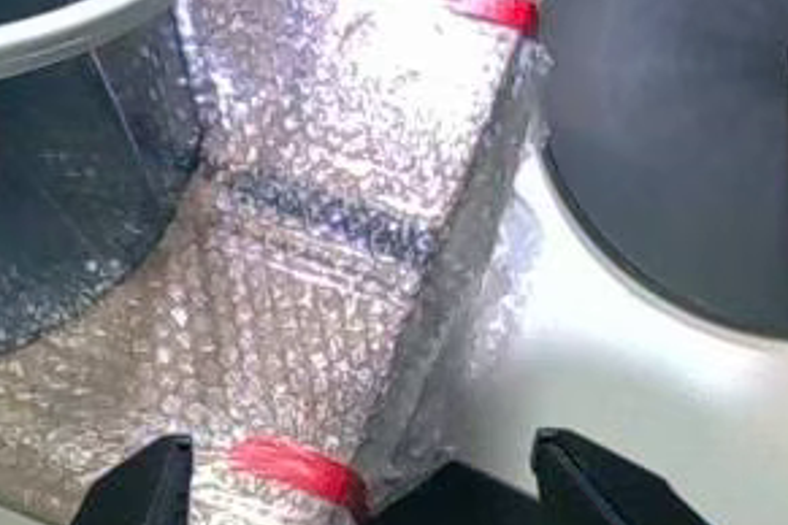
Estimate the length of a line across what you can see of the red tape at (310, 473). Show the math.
Actual span ≈ 6.3 cm
Edges: (238, 444), (366, 496)
Span in the image = √((366 - 238)² + (496 - 444)²) = 138 px
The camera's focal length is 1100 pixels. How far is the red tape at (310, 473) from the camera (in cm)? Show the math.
Depth = focal length × actual span / span in the image = 1100 × 6.3 / 138 = 50.2 cm
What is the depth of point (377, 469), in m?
0.51
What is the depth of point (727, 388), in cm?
66.4
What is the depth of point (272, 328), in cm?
48.3
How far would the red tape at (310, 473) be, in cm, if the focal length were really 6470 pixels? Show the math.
Depth = focal length × actual span / span in the image = 6470 × 6.3 / 138 = 295.4 cm
